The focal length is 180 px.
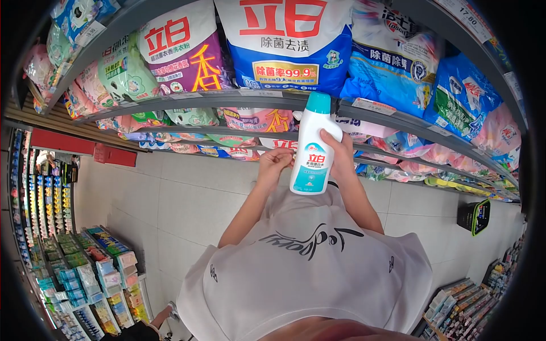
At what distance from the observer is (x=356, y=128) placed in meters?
0.43

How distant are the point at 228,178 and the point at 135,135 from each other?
0.95 m

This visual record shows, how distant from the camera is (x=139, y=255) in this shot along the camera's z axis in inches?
74.37

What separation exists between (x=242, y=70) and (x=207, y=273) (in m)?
0.38

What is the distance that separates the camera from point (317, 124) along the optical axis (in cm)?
32.2

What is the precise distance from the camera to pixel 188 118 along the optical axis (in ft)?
2.25

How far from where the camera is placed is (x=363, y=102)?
316mm

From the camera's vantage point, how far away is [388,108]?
297 millimetres

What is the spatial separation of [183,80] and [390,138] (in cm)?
67.5

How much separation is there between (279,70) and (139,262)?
9.735 feet

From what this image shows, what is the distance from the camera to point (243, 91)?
0.37 meters

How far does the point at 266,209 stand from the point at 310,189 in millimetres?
207

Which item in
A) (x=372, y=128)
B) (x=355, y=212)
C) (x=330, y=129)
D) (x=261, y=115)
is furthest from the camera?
(x=261, y=115)

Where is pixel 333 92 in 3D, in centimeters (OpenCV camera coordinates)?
(14.3, -17.4, 31.9)

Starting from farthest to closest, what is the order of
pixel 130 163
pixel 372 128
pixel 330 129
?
pixel 130 163, pixel 372 128, pixel 330 129

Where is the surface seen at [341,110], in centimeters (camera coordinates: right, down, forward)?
(17.9, -15.1, 36.5)

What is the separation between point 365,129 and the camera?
42.2 cm

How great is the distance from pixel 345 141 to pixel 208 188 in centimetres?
160.4

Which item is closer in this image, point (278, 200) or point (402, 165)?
point (278, 200)

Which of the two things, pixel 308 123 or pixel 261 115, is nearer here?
pixel 308 123

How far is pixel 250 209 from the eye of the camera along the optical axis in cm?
45.1

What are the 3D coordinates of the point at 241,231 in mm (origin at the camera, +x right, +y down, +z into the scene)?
(-67, 153, 447)
